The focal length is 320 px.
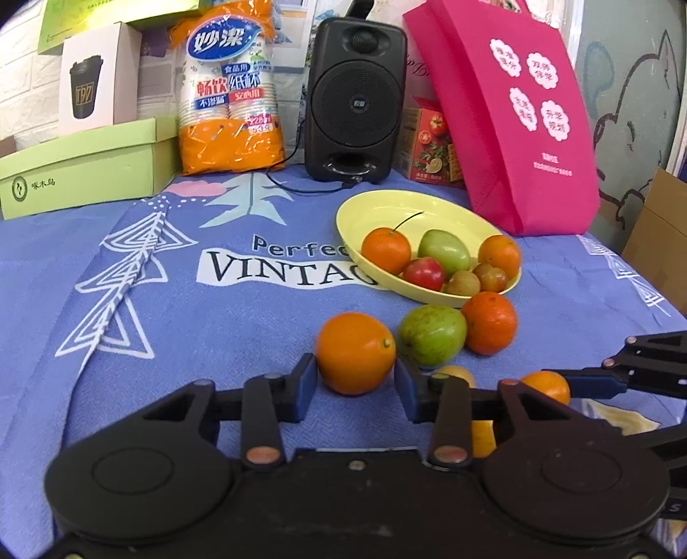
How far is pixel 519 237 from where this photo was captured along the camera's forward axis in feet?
1.228

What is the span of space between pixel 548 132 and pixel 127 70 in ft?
2.082

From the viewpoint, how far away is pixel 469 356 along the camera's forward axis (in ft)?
0.643

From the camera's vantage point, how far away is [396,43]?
0.326 meters

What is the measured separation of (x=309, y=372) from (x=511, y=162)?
1.144ft

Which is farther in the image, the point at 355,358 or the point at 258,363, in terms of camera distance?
the point at 258,363

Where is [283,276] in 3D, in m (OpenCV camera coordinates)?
(-0.052, -0.006, 0.235)

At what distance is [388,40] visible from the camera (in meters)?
0.323

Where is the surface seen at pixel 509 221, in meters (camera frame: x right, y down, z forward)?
(0.192, -0.077, 0.356)

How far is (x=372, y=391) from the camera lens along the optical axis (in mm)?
164

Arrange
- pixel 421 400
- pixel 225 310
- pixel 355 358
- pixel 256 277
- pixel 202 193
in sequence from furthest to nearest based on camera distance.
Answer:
1. pixel 202 193
2. pixel 256 277
3. pixel 225 310
4. pixel 355 358
5. pixel 421 400

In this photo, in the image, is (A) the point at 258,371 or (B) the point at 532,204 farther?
(B) the point at 532,204

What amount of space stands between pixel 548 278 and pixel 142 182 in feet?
1.531

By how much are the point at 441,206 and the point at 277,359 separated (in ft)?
0.904

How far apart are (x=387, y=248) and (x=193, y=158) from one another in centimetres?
29.4

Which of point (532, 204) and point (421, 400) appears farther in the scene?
point (532, 204)

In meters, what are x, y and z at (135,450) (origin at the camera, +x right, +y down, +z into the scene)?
(-0.047, 0.036, 0.051)

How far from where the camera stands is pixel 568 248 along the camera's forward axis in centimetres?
37.7

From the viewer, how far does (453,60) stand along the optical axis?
1.127ft

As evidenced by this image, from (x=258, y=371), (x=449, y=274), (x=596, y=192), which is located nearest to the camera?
(x=258, y=371)

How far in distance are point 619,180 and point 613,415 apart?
3.332 ft

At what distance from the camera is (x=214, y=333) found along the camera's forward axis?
6.91 inches

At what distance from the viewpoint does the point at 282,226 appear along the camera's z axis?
0.299 m
